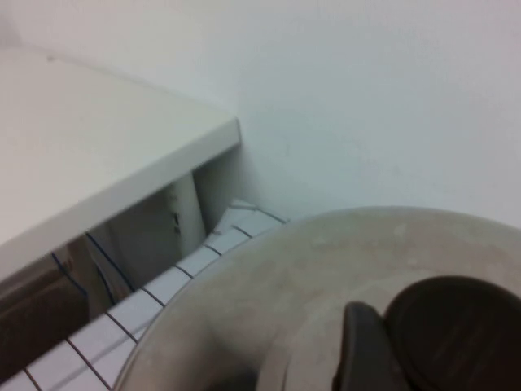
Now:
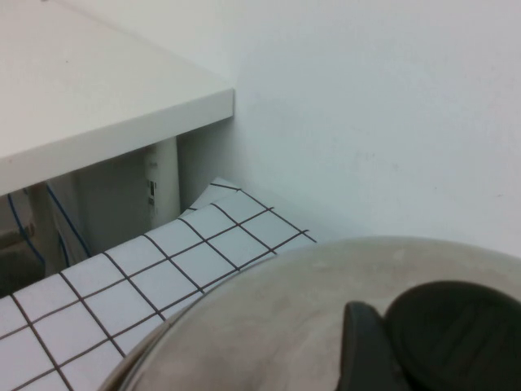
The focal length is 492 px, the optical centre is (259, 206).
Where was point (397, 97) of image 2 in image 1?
[385, 109]
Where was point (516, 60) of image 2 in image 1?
[484, 66]
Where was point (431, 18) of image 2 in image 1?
[402, 37]
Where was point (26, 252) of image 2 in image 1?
[68, 286]
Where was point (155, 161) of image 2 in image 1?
[174, 195]
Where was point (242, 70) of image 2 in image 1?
[242, 100]
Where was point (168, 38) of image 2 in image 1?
[169, 78]
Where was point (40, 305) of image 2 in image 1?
[95, 345]
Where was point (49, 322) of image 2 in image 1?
[105, 360]
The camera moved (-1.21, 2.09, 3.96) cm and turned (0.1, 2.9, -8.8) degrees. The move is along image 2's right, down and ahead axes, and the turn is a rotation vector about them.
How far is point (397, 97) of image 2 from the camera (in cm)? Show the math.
Match in image 1: (385, 109)
Lens distortion: small
Without the rotation = (385, 109) rotated by (-0.1, -2.9, 8.8) degrees = (372, 129)
Shift in y = 129 - 97 = 32 px
Pixels from centre = 129 - 206 = -77 px
Depth = (focal length * move down - pixels from centre * move ahead) / shift = (492 * 2.09 - (-77) * 3.96) / 32 = (1028.28 - (-304.92)) / 32 = 1333.2 / 32 = 41.7 cm
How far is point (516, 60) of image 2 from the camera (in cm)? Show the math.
Match in image 1: (484, 66)
Lens distortion: small
Without the rotation = (484, 66) rotated by (-0.1, -2.9, 8.8) degrees = (473, 103)
Shift in x = 473 - 516 = -43 px
Pixels from centre = 473 - 259 = 214 px
Depth = (focal length * move right - pixels from centre * move ahead) / shift = (492 * (-1.21) - 214 * 3.96) / (-43) = (-595.32 - 847.44) / (-43) = -1442.76 / (-43) = 33.6 cm
